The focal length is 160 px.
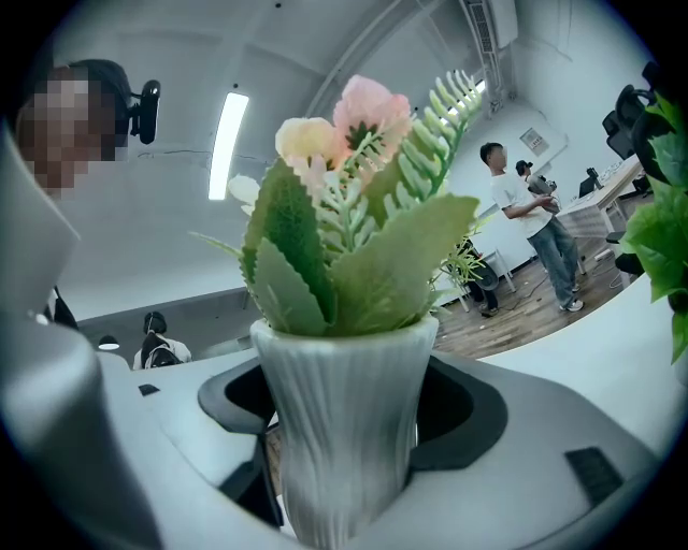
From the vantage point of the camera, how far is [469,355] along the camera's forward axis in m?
1.386

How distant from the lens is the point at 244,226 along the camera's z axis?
3024 mm

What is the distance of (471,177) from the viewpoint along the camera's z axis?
2.832 meters

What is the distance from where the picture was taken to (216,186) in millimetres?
1438

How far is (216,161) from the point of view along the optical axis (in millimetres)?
1208

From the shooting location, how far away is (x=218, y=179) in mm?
1389

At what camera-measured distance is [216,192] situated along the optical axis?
1.505 meters

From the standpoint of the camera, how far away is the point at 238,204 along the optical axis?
266.2 centimetres

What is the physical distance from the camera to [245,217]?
3.055 metres
